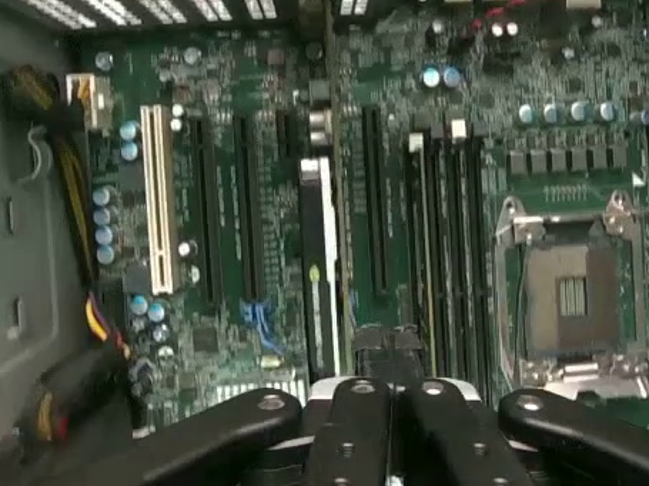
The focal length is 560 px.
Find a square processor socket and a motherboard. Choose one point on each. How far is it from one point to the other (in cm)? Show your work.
Square processor socket: at (572, 277), depth ≈ 28.0 cm
Motherboard: at (435, 191), depth ≈ 27.4 cm
Difference in the image plane ≈ 8.2 cm
Depth difference = 28.0 - 27.4 = 0.6 cm
Straight-line distance = √(difference in the image plane² + depth difference²) = √(8.2² + 0.6²) = 8.2 cm
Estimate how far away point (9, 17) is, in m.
0.217
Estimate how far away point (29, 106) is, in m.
0.202
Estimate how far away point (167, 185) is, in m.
0.262
